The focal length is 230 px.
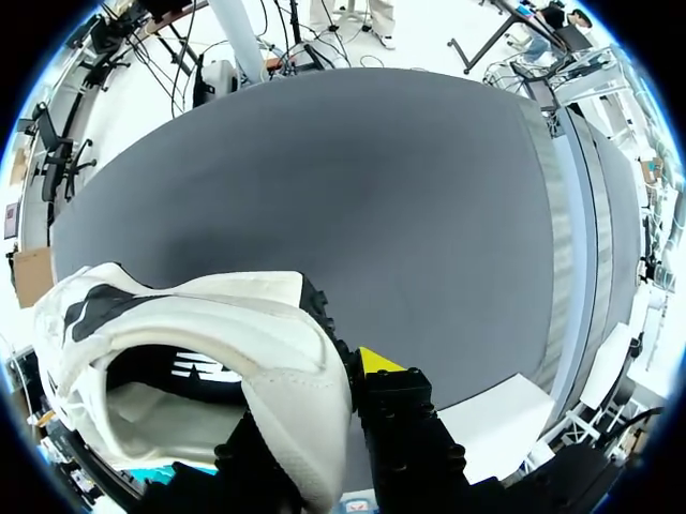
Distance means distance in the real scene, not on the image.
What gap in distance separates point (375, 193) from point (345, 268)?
11.9cm

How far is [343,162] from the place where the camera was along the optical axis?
0.31 meters

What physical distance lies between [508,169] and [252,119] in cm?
47.8

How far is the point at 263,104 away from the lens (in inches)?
11.56

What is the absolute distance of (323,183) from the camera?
313 millimetres

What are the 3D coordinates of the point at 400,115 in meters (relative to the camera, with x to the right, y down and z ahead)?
(0.099, -0.244, 0.308)

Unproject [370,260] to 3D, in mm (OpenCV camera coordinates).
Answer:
(43, -2, 327)

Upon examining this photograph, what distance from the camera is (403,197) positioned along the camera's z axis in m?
0.32

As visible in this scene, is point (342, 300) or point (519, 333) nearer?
point (342, 300)

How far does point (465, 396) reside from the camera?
0.36 m

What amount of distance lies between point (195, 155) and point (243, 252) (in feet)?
0.64

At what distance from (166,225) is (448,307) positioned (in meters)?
0.50

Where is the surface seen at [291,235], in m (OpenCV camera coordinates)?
(-0.071, -0.039, 0.317)

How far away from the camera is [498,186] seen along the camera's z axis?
1.079 ft

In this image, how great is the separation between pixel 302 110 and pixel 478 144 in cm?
31.7

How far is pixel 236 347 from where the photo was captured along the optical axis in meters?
0.07

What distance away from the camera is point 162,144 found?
0.29m

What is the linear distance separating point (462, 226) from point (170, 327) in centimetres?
38.4

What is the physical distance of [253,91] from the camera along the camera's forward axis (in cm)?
28.9

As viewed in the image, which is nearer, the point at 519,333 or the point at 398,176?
the point at 398,176

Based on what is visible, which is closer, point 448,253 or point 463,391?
point 448,253
